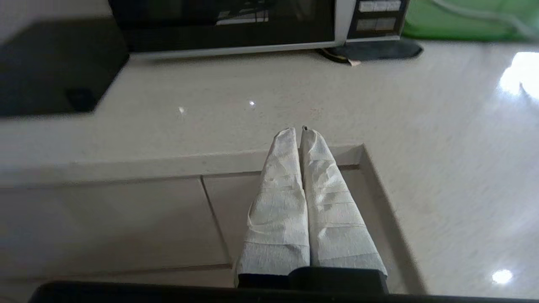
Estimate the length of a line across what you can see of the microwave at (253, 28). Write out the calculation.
Real size ≈ 47.7 cm
Edge pixels: (120, 28), (401, 28)
Size in the image = 401 - 120 = 281 px
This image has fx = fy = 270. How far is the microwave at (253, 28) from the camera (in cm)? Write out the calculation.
Distance from the camera = focal length * real size / size in the image = 270 * 47.7 / 281 = 45.8 cm
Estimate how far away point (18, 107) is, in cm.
42.8
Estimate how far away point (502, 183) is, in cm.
29.8
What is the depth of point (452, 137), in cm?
34.8
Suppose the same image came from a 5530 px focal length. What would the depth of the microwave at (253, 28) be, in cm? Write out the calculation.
Distance from the camera = focal length * real size / size in the image = 5530 * 47.7 / 281 = 938.7 cm
